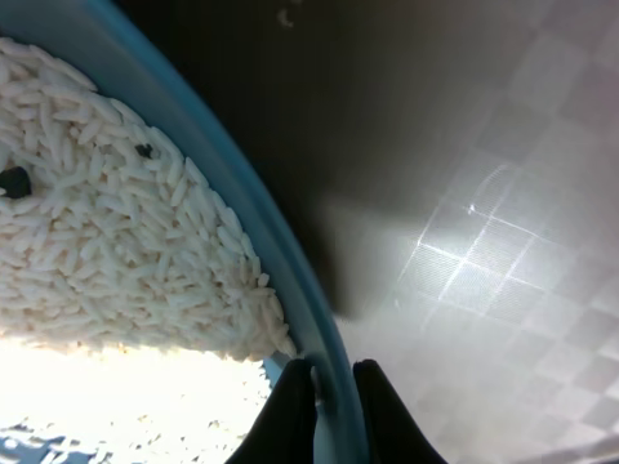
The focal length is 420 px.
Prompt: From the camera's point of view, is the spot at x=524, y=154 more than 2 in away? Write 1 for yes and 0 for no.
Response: 1

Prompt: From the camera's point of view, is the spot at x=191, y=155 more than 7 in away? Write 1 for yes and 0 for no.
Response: 0

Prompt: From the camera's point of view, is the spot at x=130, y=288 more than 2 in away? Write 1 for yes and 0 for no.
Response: 1

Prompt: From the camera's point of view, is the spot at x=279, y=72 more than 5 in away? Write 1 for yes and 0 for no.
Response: 0

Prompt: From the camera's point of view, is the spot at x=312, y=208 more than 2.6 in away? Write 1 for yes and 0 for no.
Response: 1

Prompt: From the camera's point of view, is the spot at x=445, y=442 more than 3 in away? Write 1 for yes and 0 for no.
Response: 1

